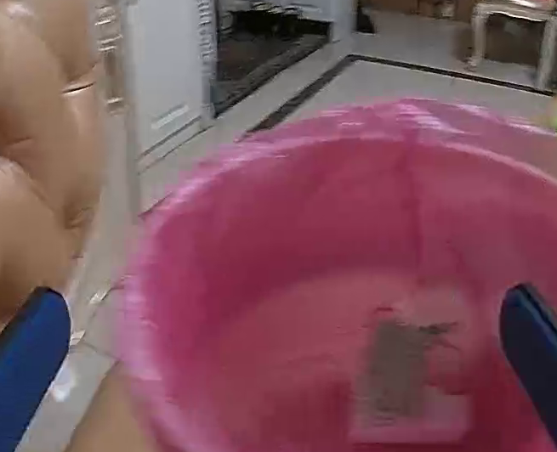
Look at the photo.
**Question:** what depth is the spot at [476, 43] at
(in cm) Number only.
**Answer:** 266.8

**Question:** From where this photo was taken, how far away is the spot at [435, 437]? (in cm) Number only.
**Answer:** 30.3

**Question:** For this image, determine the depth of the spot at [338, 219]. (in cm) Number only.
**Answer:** 32.0

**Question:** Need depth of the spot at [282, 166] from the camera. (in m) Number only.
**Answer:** 0.292

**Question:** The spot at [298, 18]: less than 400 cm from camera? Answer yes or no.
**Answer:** yes

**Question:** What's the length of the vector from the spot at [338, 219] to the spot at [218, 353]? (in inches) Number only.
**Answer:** 4.3

